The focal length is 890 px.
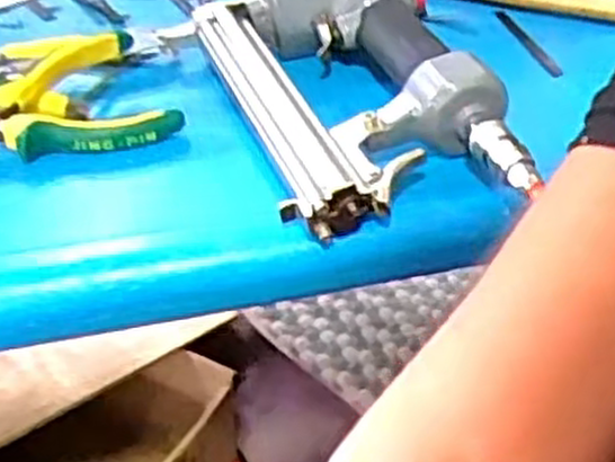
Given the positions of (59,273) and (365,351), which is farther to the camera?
(365,351)

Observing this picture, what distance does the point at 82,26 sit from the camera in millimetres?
643

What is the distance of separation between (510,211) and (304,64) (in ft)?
0.64

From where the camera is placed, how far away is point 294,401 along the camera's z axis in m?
0.92

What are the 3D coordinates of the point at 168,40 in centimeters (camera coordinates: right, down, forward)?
(-9.0, -12.5, 59.2)

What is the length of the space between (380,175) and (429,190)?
0.147 ft

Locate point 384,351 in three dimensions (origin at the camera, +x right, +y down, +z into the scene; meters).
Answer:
(0.079, 0.121, 0.906)

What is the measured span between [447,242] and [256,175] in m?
0.12

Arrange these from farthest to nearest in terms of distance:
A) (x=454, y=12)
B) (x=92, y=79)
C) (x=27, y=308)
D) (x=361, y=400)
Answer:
(x=361, y=400) → (x=454, y=12) → (x=92, y=79) → (x=27, y=308)

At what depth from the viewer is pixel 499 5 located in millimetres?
677

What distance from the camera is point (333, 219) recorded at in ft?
1.42

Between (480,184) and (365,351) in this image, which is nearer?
(480,184)

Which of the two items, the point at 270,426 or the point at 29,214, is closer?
the point at 29,214

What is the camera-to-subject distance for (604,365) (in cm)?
24.6

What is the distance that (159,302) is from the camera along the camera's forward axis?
17.67 inches

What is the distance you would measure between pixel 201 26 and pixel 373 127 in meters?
0.16

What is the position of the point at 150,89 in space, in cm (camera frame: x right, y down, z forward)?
(-9.9, -9.1, 58.3)

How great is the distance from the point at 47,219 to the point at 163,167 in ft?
0.22

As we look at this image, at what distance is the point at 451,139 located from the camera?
48.3 centimetres

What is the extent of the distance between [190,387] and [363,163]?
524 millimetres

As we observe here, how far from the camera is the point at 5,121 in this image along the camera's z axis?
1.644 feet

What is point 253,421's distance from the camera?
925 millimetres

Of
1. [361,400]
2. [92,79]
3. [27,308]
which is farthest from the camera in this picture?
[361,400]
